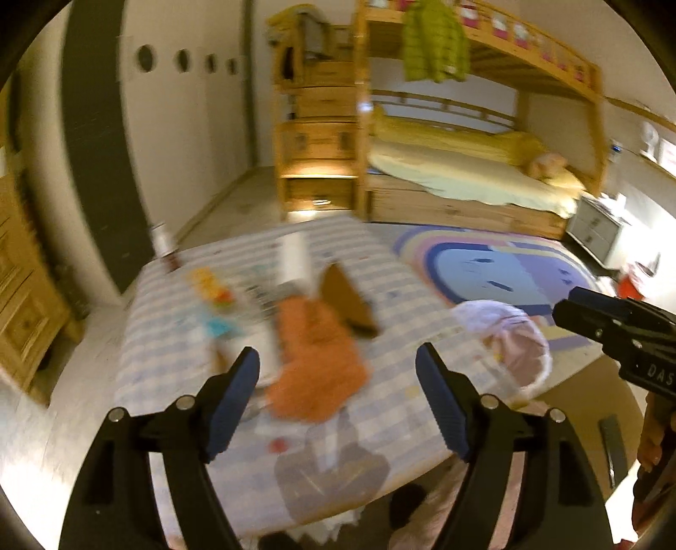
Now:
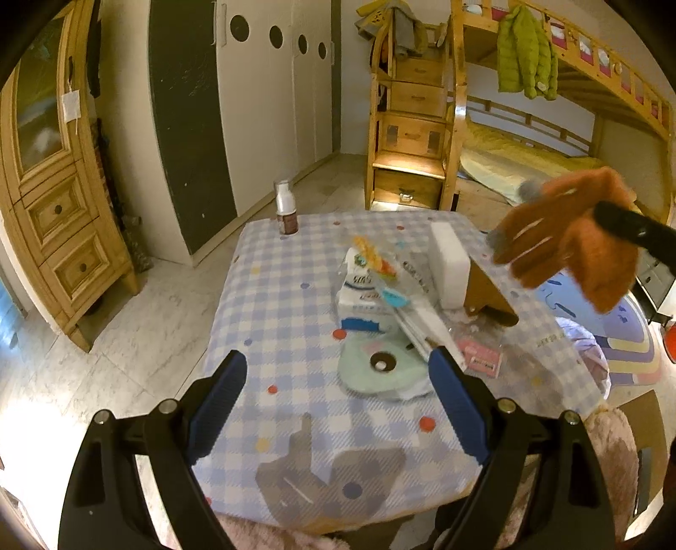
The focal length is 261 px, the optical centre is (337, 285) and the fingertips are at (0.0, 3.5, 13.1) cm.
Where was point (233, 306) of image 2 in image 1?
[127, 350]
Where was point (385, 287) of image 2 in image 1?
[210, 318]
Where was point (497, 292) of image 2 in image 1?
[357, 300]
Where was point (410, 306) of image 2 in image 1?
[238, 331]
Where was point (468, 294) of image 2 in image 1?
[319, 308]
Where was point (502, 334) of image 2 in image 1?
[369, 344]
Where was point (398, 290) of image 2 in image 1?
[232, 317]
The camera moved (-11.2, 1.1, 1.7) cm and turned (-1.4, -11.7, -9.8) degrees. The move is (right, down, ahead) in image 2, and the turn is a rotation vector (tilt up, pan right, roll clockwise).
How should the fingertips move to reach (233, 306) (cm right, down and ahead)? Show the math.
In image 1: (127, 350)
Lens distortion: too large to triangulate
Estimated depth: about 30.6 cm
Right of the camera: about -12.9 cm
Down from the camera: about 2.6 cm
Offset = (right, down, depth) - fingertips = (-12.9, 2.6, 30.6) - (0.0, 3.5, 13.1) = (-12.9, -0.9, 17.5) cm
If I closed now, would that point be between the fingertips? no
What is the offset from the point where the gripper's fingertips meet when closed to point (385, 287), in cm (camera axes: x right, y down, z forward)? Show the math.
In image 1: (210, 318)
Lens distortion: too large to triangulate
Estimated depth: about 22.1 cm
Right of the camera = (x - centre x) * depth / focal length = (385 - 337) * 22.1 / 261 = 4.1 cm
Down from the camera = (y - centre y) * depth / focal length = (287 - 285) * 22.1 / 261 = 0.2 cm
Offset = (right, down, depth) - fingertips = (4.1, 0.2, 22.1) - (0.0, 3.5, 13.1) = (4.1, -3.3, 9.0) cm
If I closed now, would that point be between the fingertips? no
